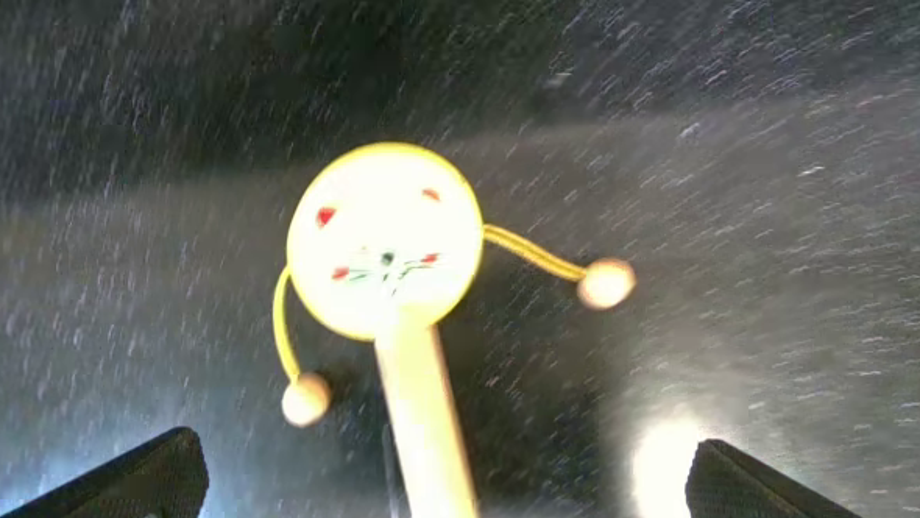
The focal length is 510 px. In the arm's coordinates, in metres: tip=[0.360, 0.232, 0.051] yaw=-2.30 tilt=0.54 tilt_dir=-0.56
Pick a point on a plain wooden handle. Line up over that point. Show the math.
Plain wooden handle: at (409, 350)
Where the gripper would land: (455, 423)
Offset right in the image ~ -0.011 m
Offset up in the image ~ 0.017 m
Image right, in the arm's axes = (cos(yaw), sin(yaw)) = (cos(-2.30), sin(-2.30)) = (-0.666, -0.746)
Image up, in the arm's axes = (-sin(yaw), cos(yaw)) = (0.746, -0.666)
Move = offset right * image right + offset up * image up = -0.011 * (-0.666, -0.746) + 0.017 * (0.746, -0.666) = (0.020, -0.003) m
New position = tip + move = (0.360, 0.232) + (0.020, -0.003) = (0.380, 0.229) m
Distance to move = sqrt(0.020**2 + (-0.003)**2) = 0.02022 m
Already lined up (within 0.02 m)? 0.02022 >= 0.02, so no
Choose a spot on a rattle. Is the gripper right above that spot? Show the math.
Rattle: at (389, 234)
Where the gripper would land: (455, 423)
Offset right in the image ~ -0.017 m
Offset up in the image ~ 0.043 m
Image right, in the arm's axes = (cos(yaw), sin(yaw)) = (cos(-2.30), sin(-2.30)) = (-0.666, -0.746)
Image up, in the arm's axes = (-sin(yaw), cos(yaw)) = (0.746, -0.666)
Move = offset right * image right + offset up * image up = -0.017 * (-0.666, -0.746) + 0.043 * (0.746, -0.666) = (0.043, -0.016) m
New position = tip + move = (0.360, 0.232) + (0.043, -0.016) = (0.403, 0.216) m
Distance to move = sqrt(0.043**2 + (-0.016)**2) = 0.046 m
Lined up (within 0.02 m)? 0.046 >= 0.02, so no
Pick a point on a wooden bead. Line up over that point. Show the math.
Wooden bead: at (607, 286)
Where the gripper would land: (455, 423)
Offset right in the image ~ 0.036 m
Offset up in the image ~ 0.032 m
Image right, in the arm's axes = (cos(yaw), sin(yaw)) = (cos(-2.30), sin(-2.30)) = (-0.666, -0.746)
Image up, in the arm's axes = (-sin(yaw), cos(yaw)) = (0.746, -0.666)
Move = offset right * image right + offset up * image up = 0.036 * (-0.666, -0.746) + 0.032 * (0.746, -0.666) = (0.000, -0.048) m
New position = tip + move = (0.360, 0.232) + (0.000, -0.048) = (0.360, 0.184) m
Distance to move = sqrt(0.000**2 + (-0.048)**2) = 0.048 m
Already lined up (within 0.02 m)? 0.048 >= 0.02, so no
